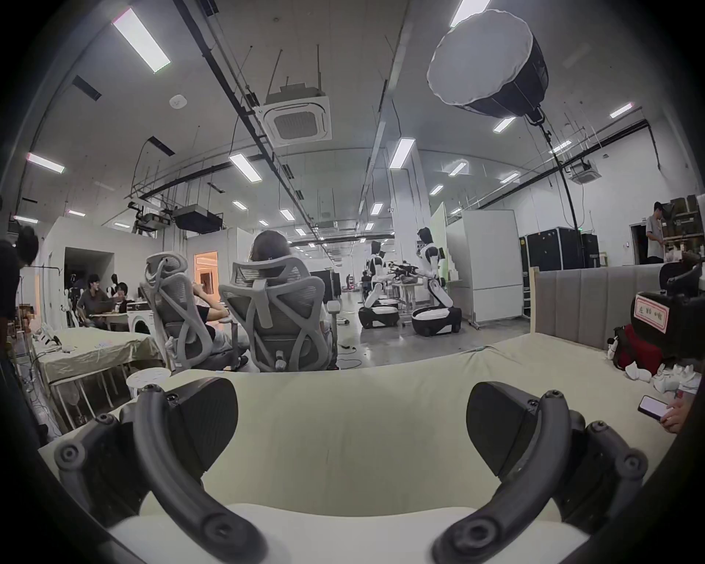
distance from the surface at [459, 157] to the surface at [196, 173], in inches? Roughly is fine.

321 in

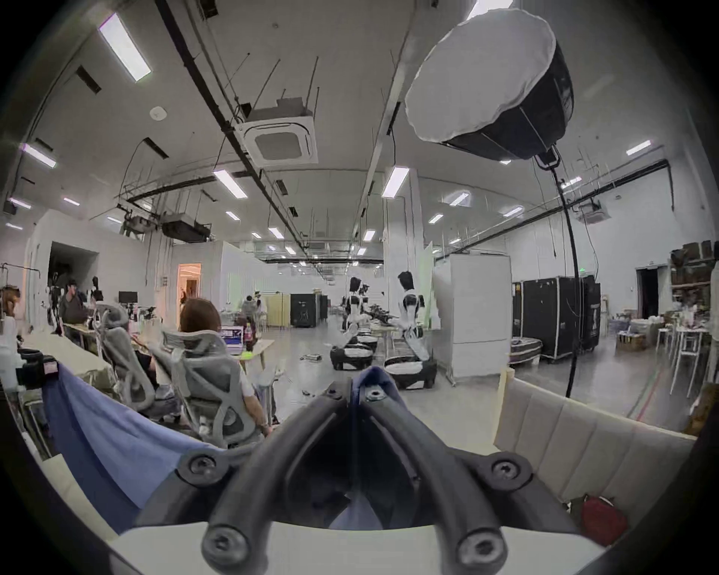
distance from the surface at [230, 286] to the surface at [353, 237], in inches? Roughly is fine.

195 in

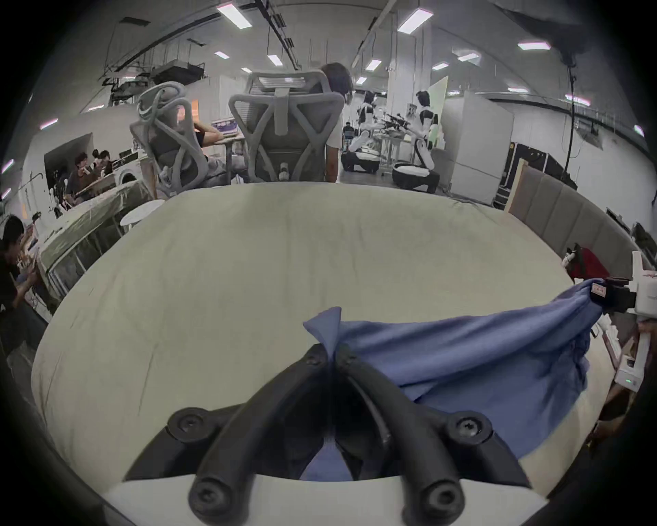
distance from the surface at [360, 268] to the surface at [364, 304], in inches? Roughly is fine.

4 in

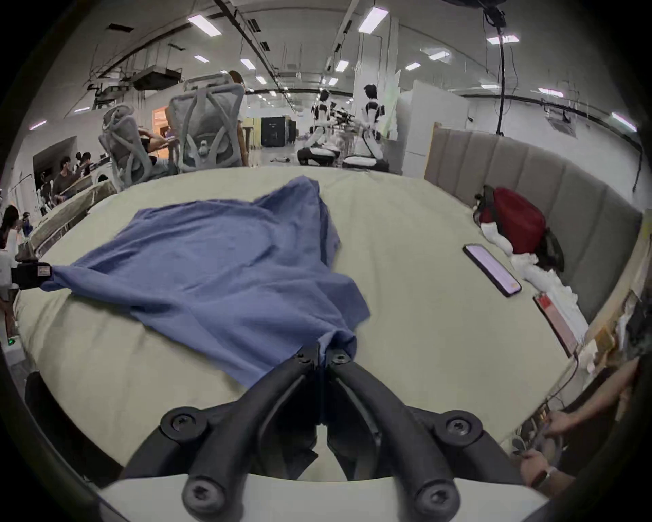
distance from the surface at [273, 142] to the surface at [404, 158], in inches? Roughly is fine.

215 in

